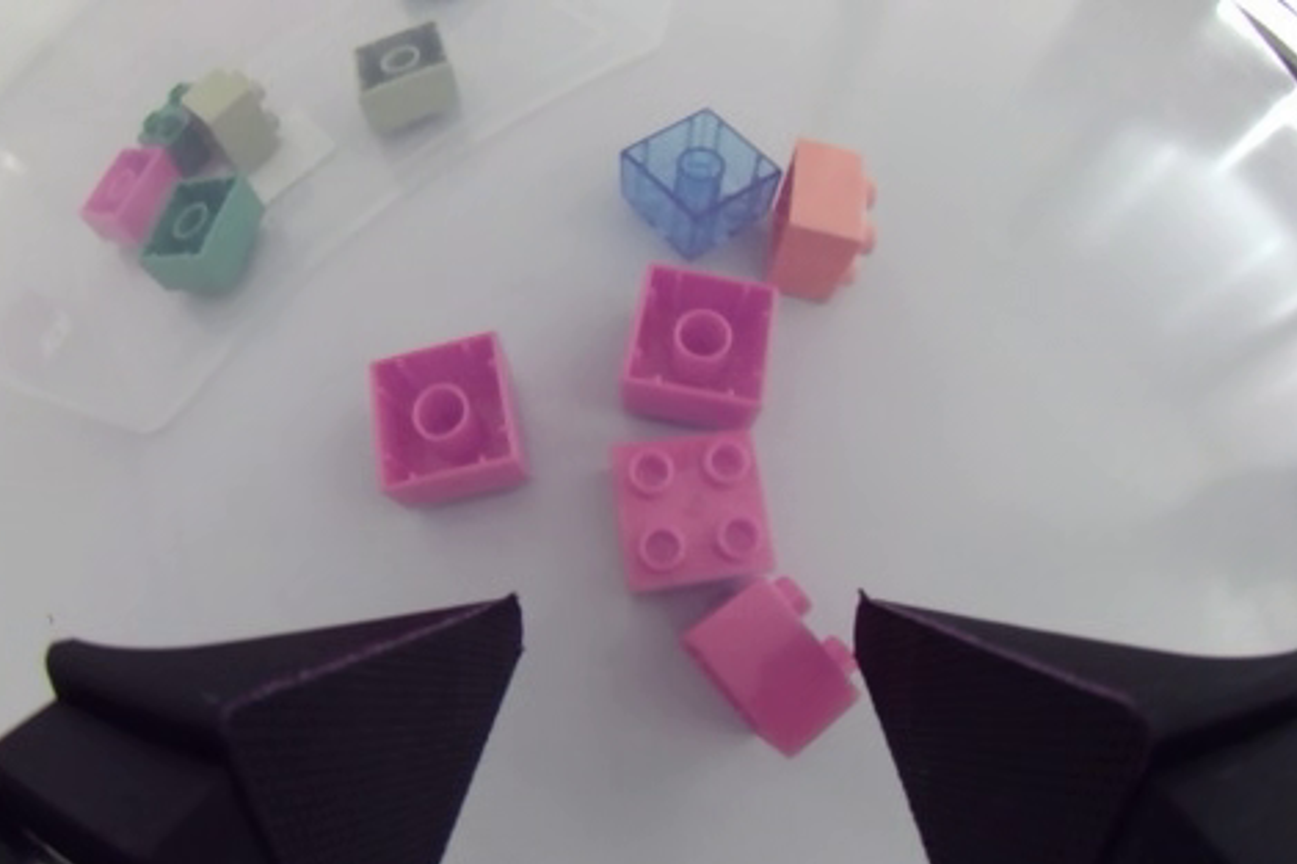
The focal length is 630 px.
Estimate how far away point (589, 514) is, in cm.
14.8
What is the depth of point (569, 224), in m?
0.170
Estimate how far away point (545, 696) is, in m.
0.134
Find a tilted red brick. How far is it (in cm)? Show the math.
Pixel: (771, 663)
Opposite edges: (728, 702), (815, 633)
Apparent size = √((815 - 728)² + (702 - 633)²) = 111 px
True size ≈ 2.1 cm
Depth = focal length × true size / apparent size = 630 × 2.1 / 111 = 11.9 cm
